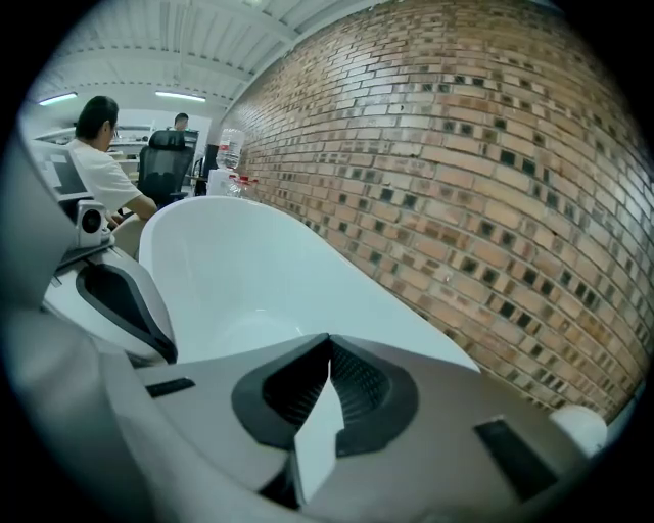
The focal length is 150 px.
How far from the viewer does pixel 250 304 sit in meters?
0.726

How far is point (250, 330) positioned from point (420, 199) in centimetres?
90.6

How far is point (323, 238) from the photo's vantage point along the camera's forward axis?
2.523 feet

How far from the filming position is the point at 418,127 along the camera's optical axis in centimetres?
39.9

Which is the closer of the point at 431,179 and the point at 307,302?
the point at 431,179

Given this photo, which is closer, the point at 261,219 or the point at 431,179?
the point at 431,179

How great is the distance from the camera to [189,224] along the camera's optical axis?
512 millimetres

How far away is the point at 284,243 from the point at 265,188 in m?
0.708

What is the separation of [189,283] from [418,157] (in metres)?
1.005

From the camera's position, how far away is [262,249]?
755 millimetres

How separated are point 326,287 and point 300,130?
3.192ft

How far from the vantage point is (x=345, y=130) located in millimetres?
599

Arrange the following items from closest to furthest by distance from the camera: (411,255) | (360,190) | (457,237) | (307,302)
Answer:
(457,237) → (411,255) → (360,190) → (307,302)

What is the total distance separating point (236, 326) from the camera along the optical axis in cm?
65.5

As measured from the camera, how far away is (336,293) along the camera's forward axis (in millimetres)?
640

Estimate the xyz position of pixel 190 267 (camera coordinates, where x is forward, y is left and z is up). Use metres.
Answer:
(0.524, 0.584, -0.035)

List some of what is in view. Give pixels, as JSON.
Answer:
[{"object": "black office chair", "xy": [165, 164]}, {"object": "brick wall", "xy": [460, 153]}]

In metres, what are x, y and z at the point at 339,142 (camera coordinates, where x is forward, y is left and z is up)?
(0.631, -0.055, 0.558)
